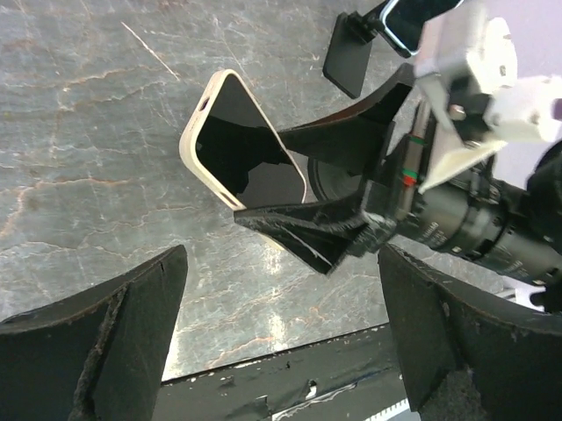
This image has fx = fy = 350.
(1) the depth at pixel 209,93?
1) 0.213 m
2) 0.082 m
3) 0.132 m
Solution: 1
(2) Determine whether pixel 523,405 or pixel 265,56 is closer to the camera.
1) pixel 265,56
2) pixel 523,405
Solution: 2
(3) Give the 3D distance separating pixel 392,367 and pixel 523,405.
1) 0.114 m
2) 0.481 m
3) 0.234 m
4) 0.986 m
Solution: 2
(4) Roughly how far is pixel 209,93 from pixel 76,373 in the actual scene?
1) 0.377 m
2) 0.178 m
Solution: 2
